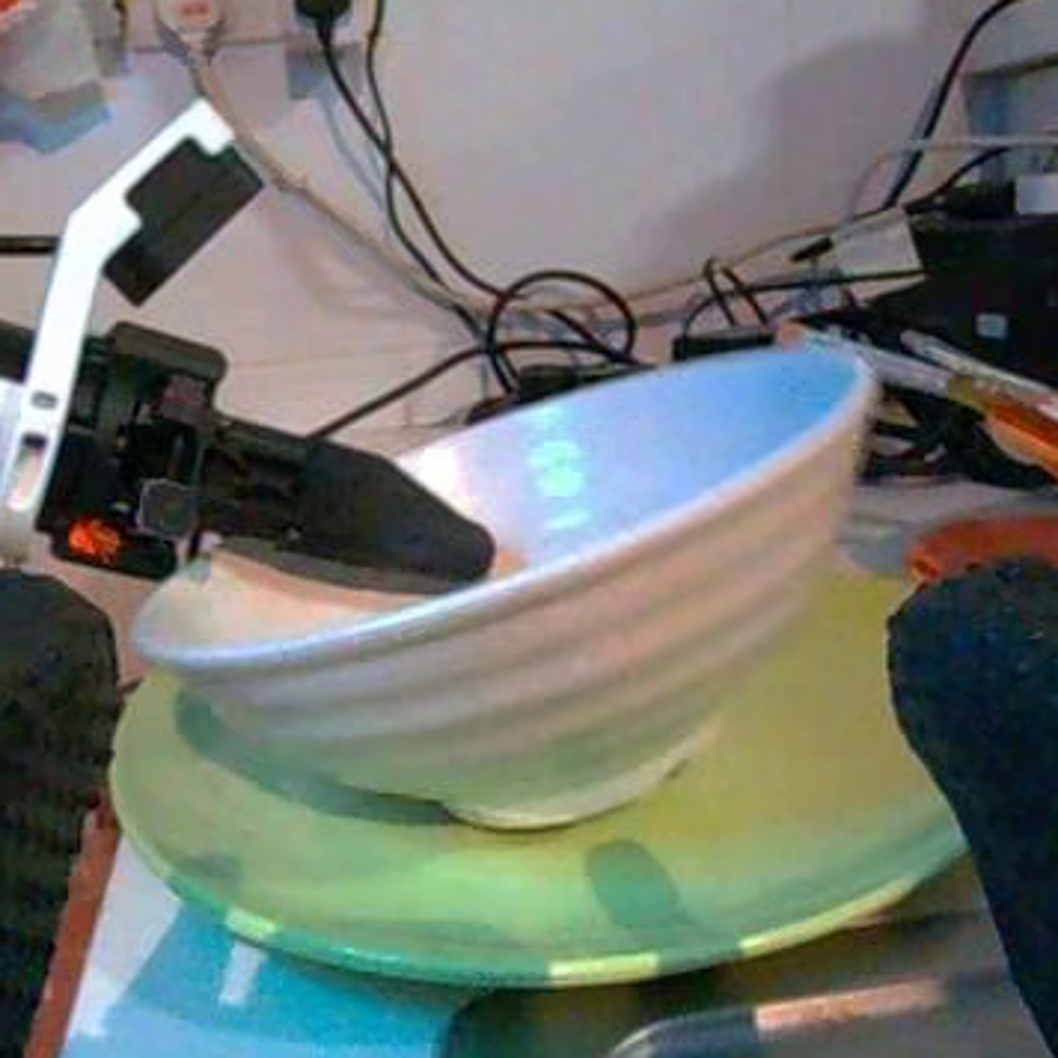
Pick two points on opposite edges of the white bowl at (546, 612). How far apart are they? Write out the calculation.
Physical size ≈ 12.5 cm
Edge pixels: (271, 750), (856, 458)
Apparent size = √((856 − 271)² + (750 − 458)²) = 654 px
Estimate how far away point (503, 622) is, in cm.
19.6
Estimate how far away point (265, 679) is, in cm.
21.3
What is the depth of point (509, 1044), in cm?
20.0
